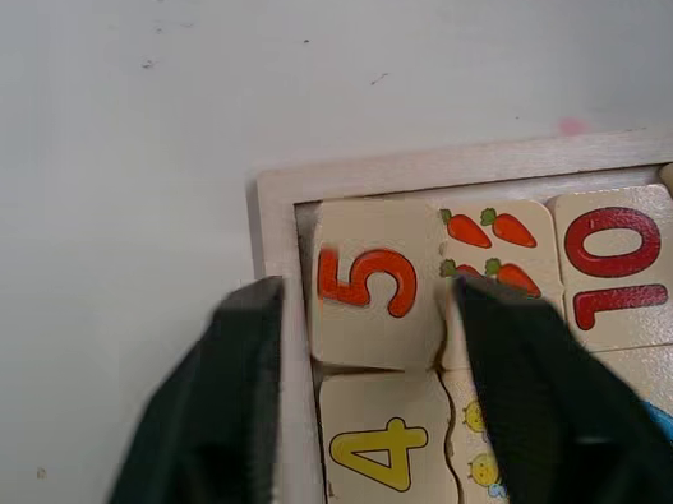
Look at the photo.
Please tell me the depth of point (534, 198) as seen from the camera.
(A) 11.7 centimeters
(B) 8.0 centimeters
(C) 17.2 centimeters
A
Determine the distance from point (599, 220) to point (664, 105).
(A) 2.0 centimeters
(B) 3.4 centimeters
B
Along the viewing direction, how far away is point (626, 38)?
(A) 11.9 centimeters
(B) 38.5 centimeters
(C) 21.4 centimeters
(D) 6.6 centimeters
A
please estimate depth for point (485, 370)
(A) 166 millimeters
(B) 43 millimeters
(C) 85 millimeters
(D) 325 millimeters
C
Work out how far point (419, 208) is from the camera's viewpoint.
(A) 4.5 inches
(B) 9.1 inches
A
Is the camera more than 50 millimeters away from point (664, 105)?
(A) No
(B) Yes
B
